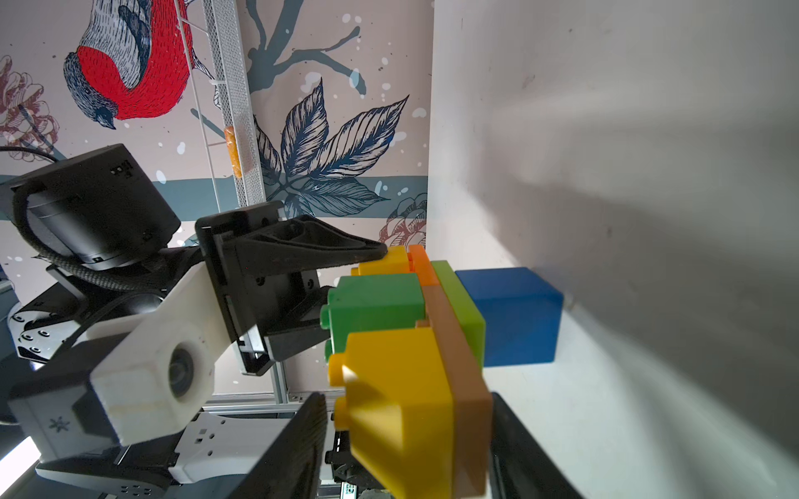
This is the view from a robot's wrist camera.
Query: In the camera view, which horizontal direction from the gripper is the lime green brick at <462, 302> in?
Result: Right.
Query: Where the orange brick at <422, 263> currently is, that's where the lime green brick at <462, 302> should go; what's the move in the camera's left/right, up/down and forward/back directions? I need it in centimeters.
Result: Left by 1.3 cm, up by 1.2 cm, forward by 3.2 cm.
